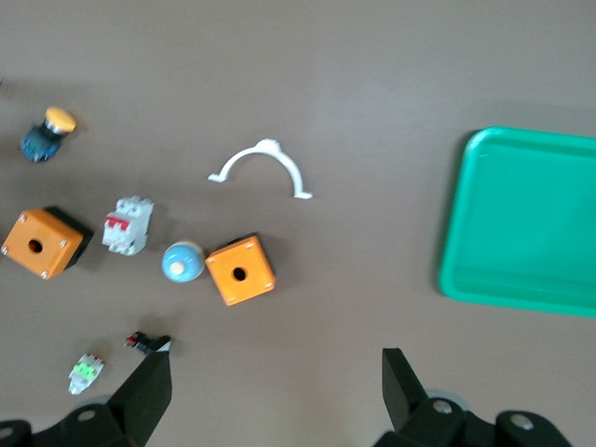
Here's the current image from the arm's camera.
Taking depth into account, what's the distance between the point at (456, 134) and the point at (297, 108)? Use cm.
It's about 23.8 centimetres.
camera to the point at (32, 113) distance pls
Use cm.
53.6 centimetres.
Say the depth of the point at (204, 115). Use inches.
Approximately 20.9 inches.
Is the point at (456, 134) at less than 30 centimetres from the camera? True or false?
false
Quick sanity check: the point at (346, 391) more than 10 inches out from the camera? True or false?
true
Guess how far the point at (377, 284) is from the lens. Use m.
Close to 0.581 metres.
